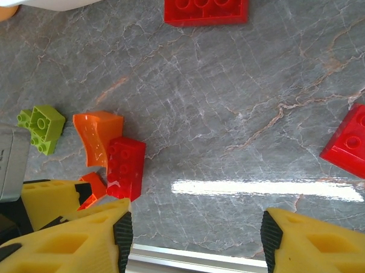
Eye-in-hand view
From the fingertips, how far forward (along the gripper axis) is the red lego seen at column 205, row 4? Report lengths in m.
approx. 0.131 meters
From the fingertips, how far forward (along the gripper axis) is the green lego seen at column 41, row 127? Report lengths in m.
approx. 0.183 meters
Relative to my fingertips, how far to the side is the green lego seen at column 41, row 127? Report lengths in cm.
left by 18.4 centimeters
